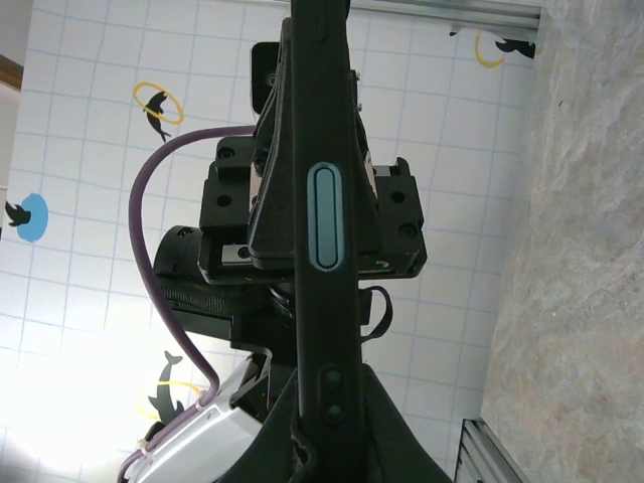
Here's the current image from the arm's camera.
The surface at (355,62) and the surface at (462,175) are 11.4 in apart.
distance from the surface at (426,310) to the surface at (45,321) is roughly 28.9 in
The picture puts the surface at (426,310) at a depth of 28.5 in.
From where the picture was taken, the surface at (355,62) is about 28.9 in away.
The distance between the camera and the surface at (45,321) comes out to 30.1 in.
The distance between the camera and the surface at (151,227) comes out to 29.6 in.
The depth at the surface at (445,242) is 28.4 in.
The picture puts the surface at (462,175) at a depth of 28.4 in.
